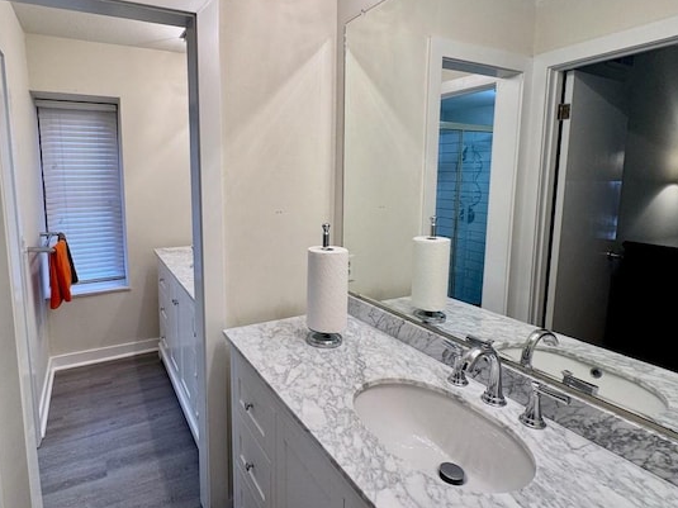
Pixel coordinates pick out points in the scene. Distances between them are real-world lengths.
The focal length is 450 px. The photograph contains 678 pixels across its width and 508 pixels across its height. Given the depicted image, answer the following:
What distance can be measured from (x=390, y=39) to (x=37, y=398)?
8.13 ft

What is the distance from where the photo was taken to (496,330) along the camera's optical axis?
1298 mm

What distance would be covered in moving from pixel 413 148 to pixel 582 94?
2.13ft

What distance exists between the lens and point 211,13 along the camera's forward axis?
1.55m

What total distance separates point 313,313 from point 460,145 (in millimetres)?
748

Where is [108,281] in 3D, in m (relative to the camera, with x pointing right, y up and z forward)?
(-1.85, -0.23, 3.59)

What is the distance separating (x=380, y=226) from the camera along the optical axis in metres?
1.81

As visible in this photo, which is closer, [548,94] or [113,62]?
[548,94]

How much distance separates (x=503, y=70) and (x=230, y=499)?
6.25ft

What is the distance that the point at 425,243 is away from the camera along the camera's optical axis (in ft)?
5.06

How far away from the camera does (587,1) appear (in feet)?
3.39

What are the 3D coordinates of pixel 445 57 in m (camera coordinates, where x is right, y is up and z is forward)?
(0.35, 0.64, 1.48)

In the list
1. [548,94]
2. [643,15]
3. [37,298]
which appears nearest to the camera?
[643,15]

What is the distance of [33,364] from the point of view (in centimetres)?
230

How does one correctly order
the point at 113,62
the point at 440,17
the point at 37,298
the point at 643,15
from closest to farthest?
1. the point at 643,15
2. the point at 440,17
3. the point at 37,298
4. the point at 113,62

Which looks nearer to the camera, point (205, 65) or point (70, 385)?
point (205, 65)

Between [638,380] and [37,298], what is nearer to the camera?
[638,380]

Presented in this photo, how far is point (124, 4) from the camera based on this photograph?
4.77 ft

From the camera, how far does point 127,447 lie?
2.36 metres

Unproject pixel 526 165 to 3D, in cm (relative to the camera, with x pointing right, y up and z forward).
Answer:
(51, 24, 122)

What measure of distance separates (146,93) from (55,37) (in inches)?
24.3

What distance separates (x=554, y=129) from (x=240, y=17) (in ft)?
3.77

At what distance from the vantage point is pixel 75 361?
10.9 feet
